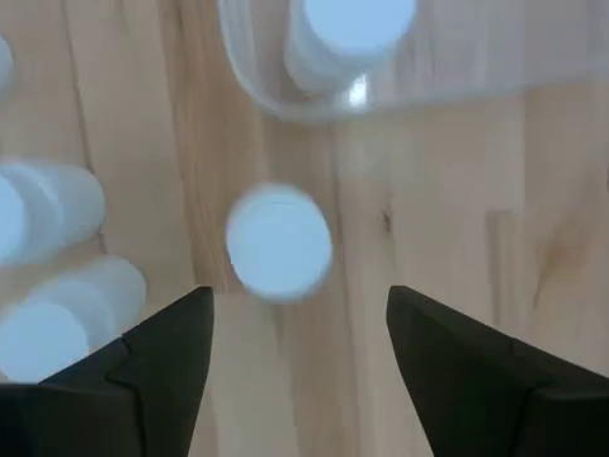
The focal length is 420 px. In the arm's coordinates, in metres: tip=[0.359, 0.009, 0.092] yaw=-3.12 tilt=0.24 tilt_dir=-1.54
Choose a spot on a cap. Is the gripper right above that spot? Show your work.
Cap: pixel (279, 236)
Spot straight below the gripper: (291, 274)
Error right in the image ≈ -0.004 m
Error up in the image ≈ 0.013 m
Image right, in the arm's axes = (cos(yaw), sin(yaw)) = (cos(-3.12), sin(-3.12)) = (-1.000, -0.022)
Image up, in the arm's axes = (-sin(yaw), cos(yaw)) = (0.022, -1.000)
Move = error right × image right + error up × image up = -0.004 × (-1.000, -0.022) + 0.013 × (0.022, -1.000) = (0.004, -0.013) m
New position = tip + move = (0.359, 0.009) + (0.004, -0.013) = (0.363, -0.004) m
Length of the move = √(0.004² + (-0.013)²) = 0.014 m
Lined up (within 0.02 m)? 0.014 < 0.02, so yes
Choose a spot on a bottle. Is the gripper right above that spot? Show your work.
Bottle: pixel (9, 211)
Spot straight below the gripper: (291, 274)
Error right in the image ≈ -0.096 m
Error up in the image ≈ 0.021 m
Image right, in the arm's axes = (cos(yaw), sin(yaw)) = (cos(-3.12), sin(-3.12)) = (-1.000, -0.022)
Image up, in the arm's axes = (-sin(yaw), cos(yaw)) = (0.022, -1.000)
Move = error right × image right + error up × image up = -0.096 × (-1.000, -0.022) + 0.021 × (0.022, -1.000) = (0.096, -0.019) m
New position = tip + move = (0.359, 0.009) + (0.096, -0.019) = (0.455, -0.010) m
Length of the move = √(0.096² + (-0.019)²) = 0.098 m
Lined up (within 0.02 m)? 0.098 ≥ 0.02, so no
